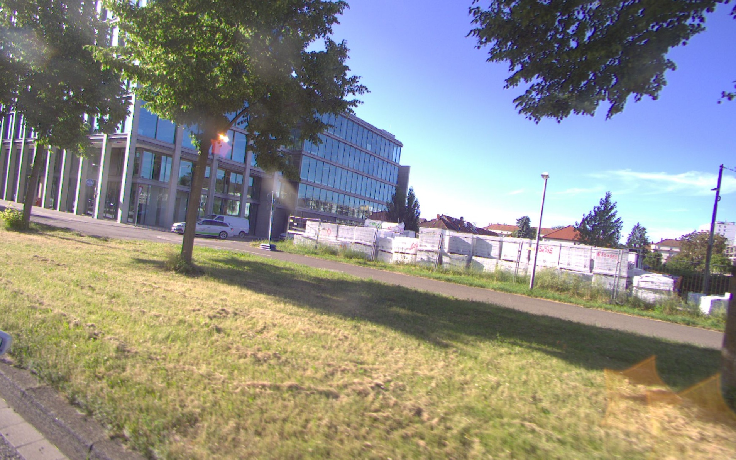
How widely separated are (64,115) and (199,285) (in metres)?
10.6

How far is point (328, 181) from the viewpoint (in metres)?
52.8

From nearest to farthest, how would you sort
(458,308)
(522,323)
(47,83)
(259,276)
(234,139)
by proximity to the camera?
(522,323) < (458,308) < (259,276) < (47,83) < (234,139)

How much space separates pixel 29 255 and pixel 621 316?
15878 millimetres

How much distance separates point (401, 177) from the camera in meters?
70.0

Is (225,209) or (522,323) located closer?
(522,323)

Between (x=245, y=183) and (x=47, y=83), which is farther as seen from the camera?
(x=245, y=183)

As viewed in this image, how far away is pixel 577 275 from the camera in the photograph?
1502 cm

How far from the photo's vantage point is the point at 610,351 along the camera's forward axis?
6.86 metres

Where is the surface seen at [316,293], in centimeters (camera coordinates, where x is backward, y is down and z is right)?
(-900, 145, -122)

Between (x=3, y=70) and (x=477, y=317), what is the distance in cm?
1657

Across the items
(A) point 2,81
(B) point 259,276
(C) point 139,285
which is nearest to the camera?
(C) point 139,285

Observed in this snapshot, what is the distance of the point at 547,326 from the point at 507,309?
1.63m

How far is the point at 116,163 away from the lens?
3720cm

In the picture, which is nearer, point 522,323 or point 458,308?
point 522,323

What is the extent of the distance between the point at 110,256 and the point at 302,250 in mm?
10537

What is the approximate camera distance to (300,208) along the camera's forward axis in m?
49.0

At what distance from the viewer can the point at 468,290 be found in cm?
1362

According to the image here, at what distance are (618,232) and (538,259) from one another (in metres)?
15.1

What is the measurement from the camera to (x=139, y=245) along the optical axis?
1450 cm

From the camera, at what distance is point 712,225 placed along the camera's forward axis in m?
24.2

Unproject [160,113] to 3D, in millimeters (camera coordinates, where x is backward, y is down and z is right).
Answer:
(-8861, -2579, -4786)

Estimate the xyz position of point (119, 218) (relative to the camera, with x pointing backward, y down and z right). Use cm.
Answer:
(-3243, -93, -2107)
